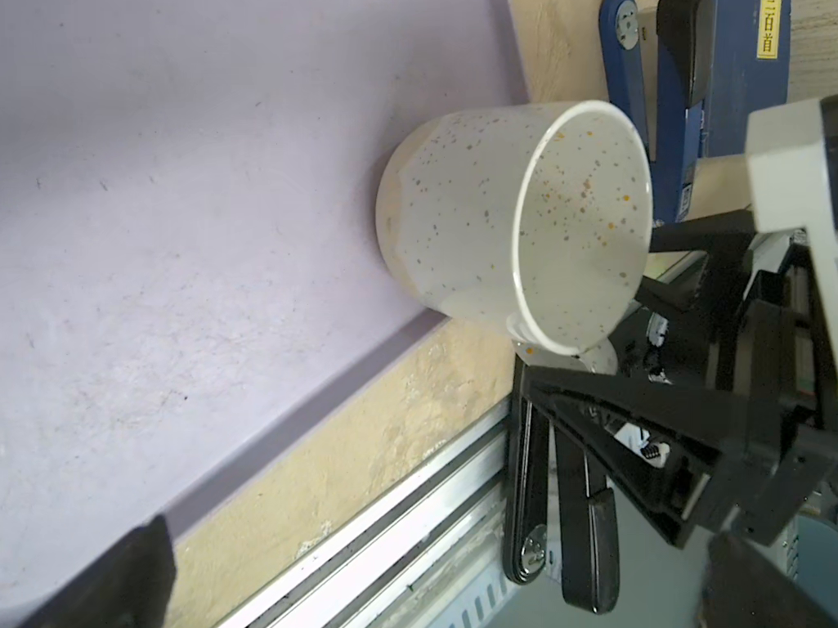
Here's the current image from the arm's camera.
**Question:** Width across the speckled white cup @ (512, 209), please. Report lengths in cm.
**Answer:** I'd estimate 8.3 centimeters.

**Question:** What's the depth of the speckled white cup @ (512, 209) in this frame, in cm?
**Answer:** The depth is 18.5 centimeters.

